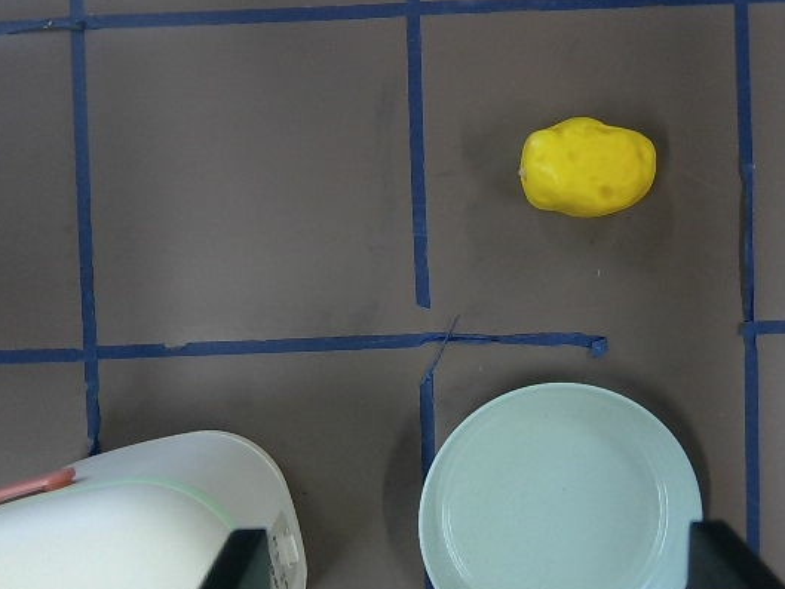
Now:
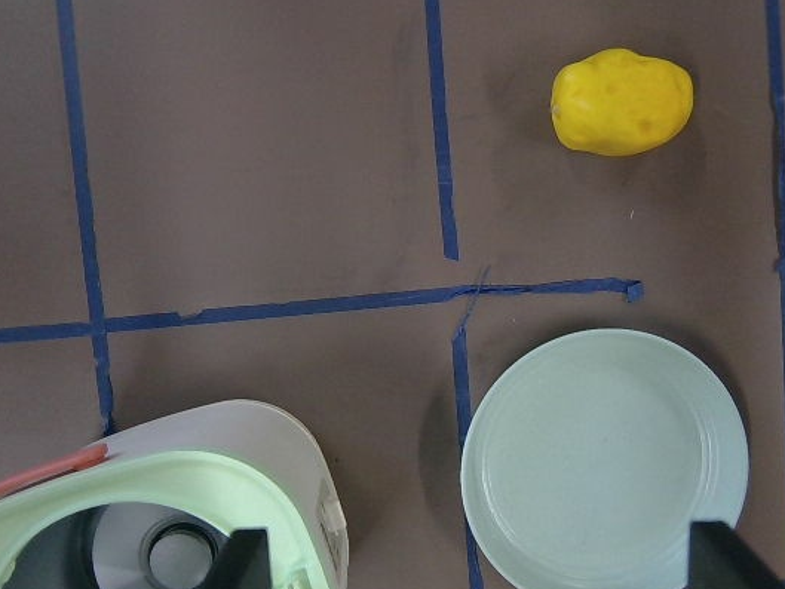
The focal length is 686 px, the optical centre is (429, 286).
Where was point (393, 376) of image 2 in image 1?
[362, 416]
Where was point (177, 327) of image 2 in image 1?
[163, 357]
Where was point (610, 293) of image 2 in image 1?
[575, 347]
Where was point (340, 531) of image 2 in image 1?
[295, 564]
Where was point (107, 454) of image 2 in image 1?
[74, 478]
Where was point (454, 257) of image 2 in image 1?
[426, 305]
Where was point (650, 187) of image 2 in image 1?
[617, 247]
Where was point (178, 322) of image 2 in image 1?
[164, 353]
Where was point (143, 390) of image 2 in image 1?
[127, 416]
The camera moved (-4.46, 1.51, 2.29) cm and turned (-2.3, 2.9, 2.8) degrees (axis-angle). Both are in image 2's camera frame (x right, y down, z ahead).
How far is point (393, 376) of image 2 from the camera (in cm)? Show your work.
Same point in image 1: (362, 416)
Lens distortion: small
Without the rotation = (362, 416) rotated by (2.3, -2.9, -2.8) degrees = (333, 392)
Parallax in x = 333 - 393 = -60 px
Pixels from centre = 333 - 429 = -96 px
Depth = (focal length * move right - pixels from centre * move ahead) / parallax = (686 * (-4.46) - (-96) * 2.29) / (-60) = (-3059.56 - (-219.84)) / (-60) = -2839.72 / (-60) = 47.3 cm
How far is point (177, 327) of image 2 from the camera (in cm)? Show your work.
Same point in image 1: (163, 357)
Lens distortion: small
Without the rotation = (163, 357) rotated by (2.3, -2.9, -2.8) degrees = (127, 344)
Parallax in x = 127 - 177 = -50 px
Pixels from centre = 127 - 429 = -302 px
Depth = (focal length * move right - pixels from centre * move ahead) / parallax = (686 * (-4.46) - (-302) * 2.29) / (-50) = (-3059.56 - (-691.58)) / (-50) = -2367.98 / (-50) = 47.4 cm
